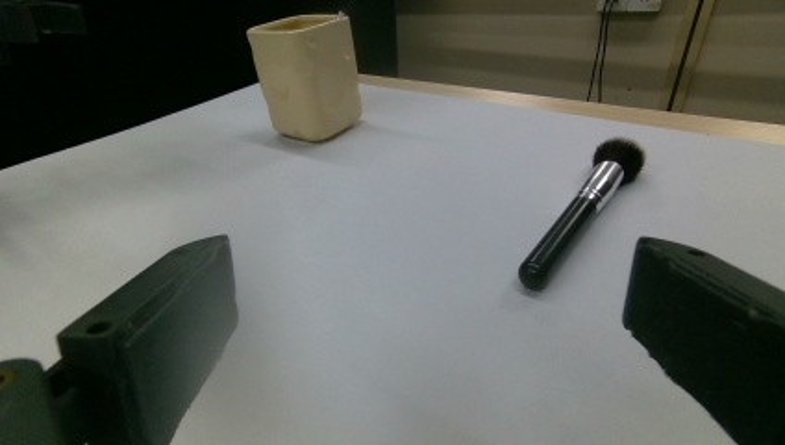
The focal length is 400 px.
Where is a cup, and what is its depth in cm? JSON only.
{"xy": [300, 45], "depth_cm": 35.7}
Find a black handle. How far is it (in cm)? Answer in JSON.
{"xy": [537, 264], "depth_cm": 21.5}
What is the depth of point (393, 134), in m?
0.413
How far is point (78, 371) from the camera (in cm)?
5.4
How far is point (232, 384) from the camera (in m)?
0.190
